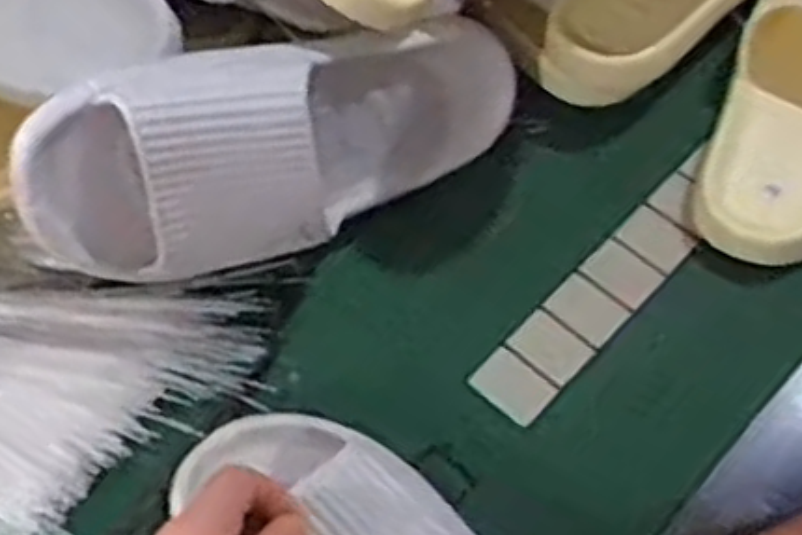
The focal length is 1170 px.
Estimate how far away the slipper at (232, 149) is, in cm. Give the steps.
Opposite edges: (15, 206), (516, 92)
True size across the line of sight ≈ 26.4 cm
Size in pixels = √((516 − 15)² + (206 − 92)²) = 514 px
Depth = focal length × true size / size in pixels = 1170 × 26.4 / 514 = 60.1 cm
